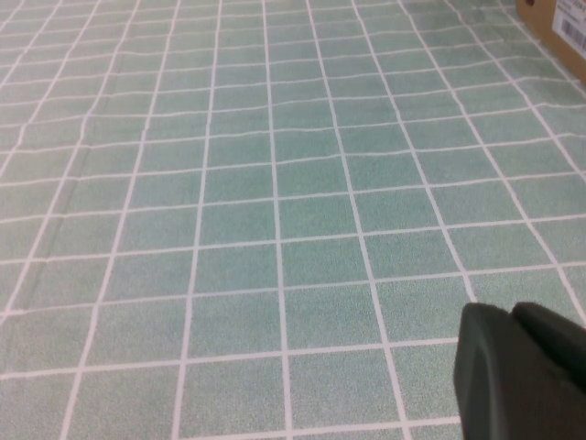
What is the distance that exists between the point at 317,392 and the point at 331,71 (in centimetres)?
32.7

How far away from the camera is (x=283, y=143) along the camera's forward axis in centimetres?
41.7

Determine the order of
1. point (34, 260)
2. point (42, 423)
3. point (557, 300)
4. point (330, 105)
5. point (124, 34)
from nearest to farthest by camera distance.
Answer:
point (42, 423), point (557, 300), point (34, 260), point (330, 105), point (124, 34)

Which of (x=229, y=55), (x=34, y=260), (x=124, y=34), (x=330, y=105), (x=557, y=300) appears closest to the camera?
(x=557, y=300)

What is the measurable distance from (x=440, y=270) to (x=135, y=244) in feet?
0.600

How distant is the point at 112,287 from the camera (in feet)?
1.038

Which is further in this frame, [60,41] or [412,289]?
[60,41]

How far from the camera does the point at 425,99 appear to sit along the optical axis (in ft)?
1.475

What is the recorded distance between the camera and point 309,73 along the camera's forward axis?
49.9 centimetres

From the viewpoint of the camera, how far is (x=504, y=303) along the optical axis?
0.943ft

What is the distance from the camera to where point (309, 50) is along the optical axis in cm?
53.6

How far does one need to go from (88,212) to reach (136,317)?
4.17 inches

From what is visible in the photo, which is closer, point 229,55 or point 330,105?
point 330,105

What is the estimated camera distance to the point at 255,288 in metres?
0.307

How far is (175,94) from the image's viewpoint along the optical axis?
1.597 feet

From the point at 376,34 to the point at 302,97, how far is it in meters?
0.141

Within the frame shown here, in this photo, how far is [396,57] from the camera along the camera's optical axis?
51.0cm

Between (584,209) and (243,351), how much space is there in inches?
8.79

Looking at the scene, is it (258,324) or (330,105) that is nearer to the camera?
(258,324)

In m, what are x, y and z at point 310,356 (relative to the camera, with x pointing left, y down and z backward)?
(-0.011, 0.063, -0.271)

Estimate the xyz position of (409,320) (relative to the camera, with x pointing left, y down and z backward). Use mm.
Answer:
(-62, 48, -284)

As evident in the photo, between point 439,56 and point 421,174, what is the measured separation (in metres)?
0.183

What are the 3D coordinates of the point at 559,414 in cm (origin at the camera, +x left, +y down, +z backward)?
(-2.2, 1.5, -4.5)
